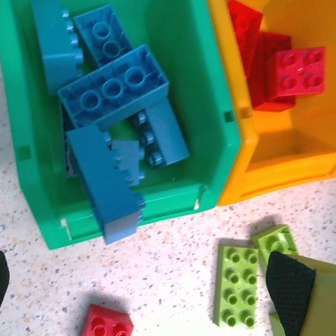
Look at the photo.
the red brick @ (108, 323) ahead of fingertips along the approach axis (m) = 0.049
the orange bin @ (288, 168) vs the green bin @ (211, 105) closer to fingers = green bin
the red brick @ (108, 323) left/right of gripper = left
